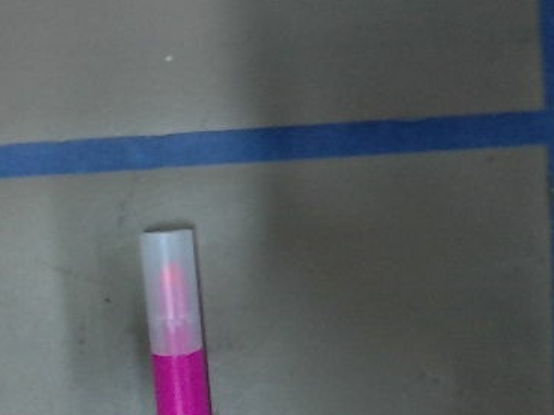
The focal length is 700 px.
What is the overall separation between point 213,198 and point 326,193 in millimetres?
34

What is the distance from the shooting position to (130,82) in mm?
207

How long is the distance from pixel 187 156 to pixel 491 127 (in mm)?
89

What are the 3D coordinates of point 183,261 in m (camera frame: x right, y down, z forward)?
(-0.027, 0.016, 0.201)

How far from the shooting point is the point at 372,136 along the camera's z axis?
209mm

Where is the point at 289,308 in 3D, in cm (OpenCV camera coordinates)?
(0.4, 3.1, 21.0)

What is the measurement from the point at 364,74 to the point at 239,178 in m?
0.05

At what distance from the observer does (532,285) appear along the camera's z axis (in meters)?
0.21

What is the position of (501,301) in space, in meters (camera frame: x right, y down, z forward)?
(0.067, 0.028, 0.212)

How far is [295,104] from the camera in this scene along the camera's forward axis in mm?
209

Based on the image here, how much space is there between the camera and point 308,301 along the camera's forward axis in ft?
0.69

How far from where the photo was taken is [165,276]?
200 millimetres

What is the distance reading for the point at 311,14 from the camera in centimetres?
20.8

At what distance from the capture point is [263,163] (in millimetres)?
208

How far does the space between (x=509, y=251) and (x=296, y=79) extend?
0.265 ft

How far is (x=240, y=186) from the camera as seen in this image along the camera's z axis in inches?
8.21

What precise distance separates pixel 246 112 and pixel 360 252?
0.175ft

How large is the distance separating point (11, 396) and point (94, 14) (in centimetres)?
11.8
